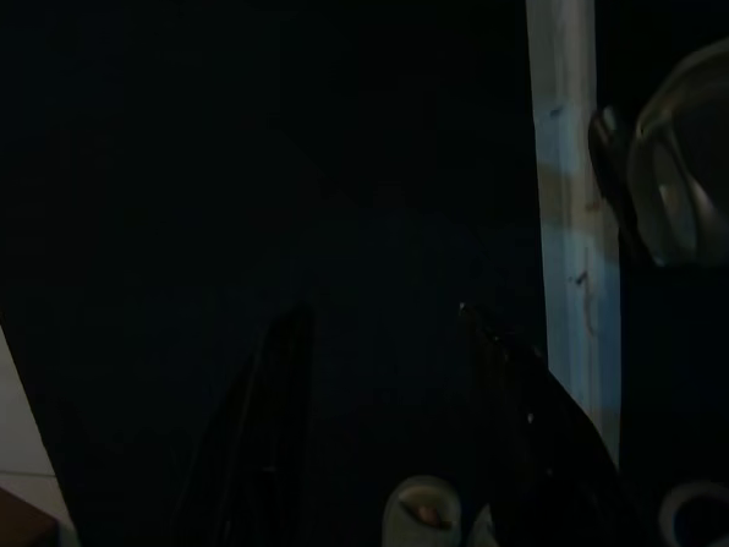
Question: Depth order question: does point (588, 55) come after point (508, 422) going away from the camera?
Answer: Yep

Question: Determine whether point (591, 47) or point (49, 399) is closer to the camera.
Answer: Point (591, 47)

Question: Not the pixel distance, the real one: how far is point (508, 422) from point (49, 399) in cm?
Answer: 95.5 cm

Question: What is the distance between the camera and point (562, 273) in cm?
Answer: 59.5 cm

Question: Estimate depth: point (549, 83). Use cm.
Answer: 54.4 cm

